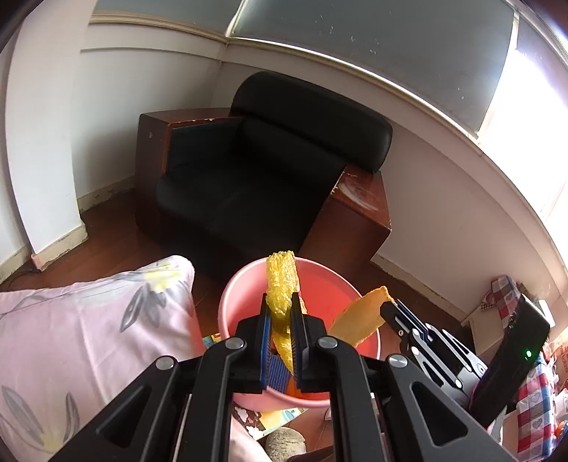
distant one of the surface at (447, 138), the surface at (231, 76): the surface at (231, 76)
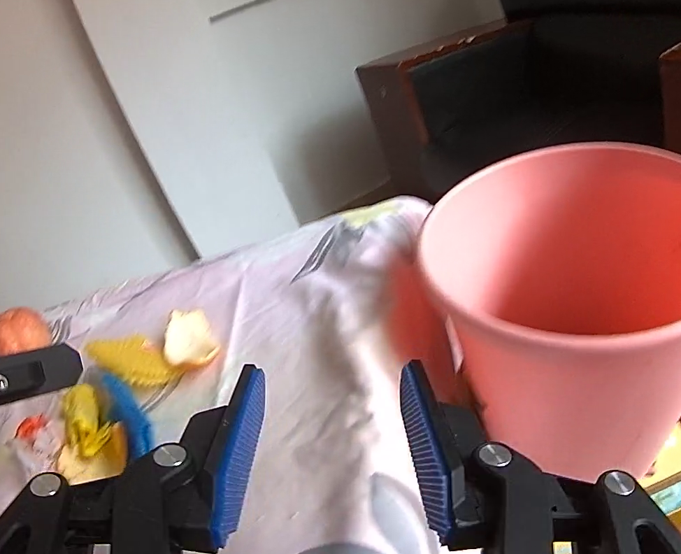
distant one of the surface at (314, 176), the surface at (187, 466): the surface at (314, 176)
